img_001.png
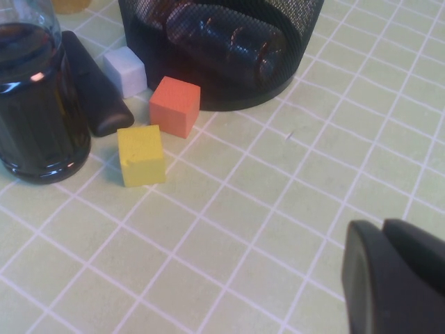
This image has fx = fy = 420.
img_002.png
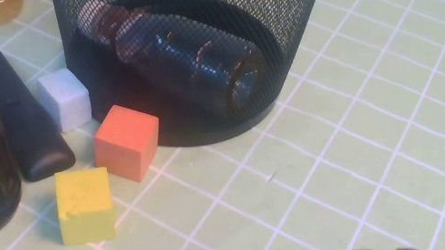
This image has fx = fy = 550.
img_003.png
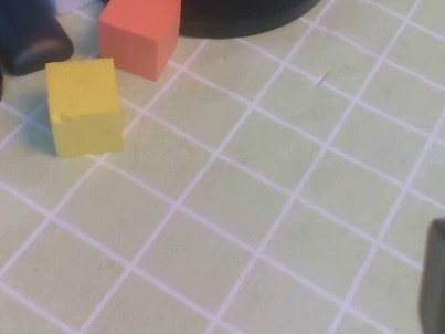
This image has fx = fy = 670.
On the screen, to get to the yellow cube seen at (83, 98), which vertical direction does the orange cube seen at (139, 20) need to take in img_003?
Down.
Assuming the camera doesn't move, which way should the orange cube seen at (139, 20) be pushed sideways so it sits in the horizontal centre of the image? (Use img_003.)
Right.
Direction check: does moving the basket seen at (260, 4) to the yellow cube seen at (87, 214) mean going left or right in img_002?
Left.
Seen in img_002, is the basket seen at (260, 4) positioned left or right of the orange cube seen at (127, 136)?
Right.
